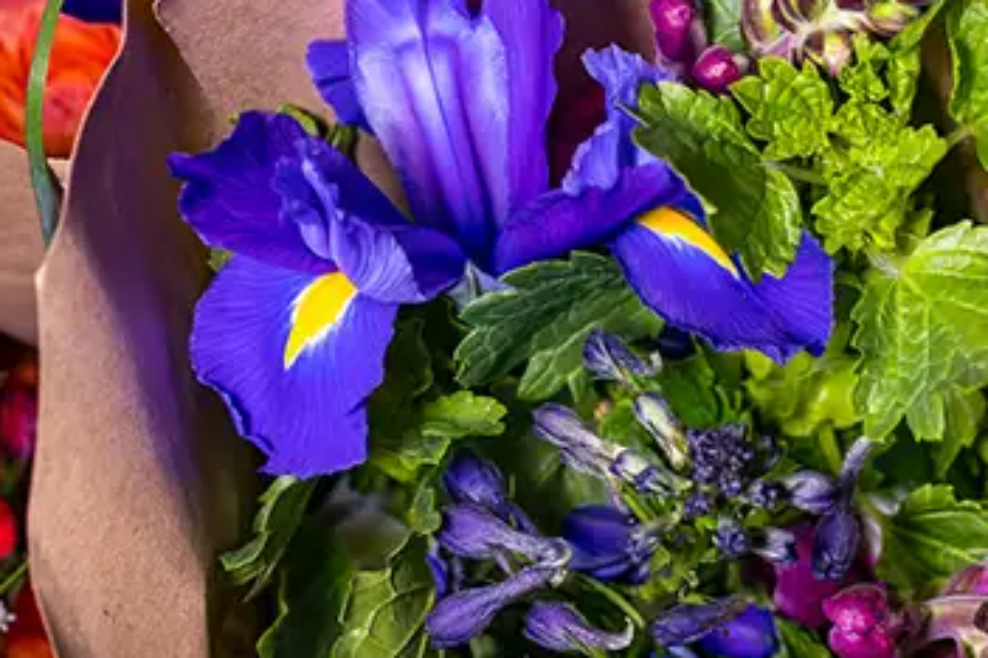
**please estimate depth for the bouquet wrapped in paper near column 654, row 355
A) 13.9 in
B) 20.5 in
C) 30.3 in**
B

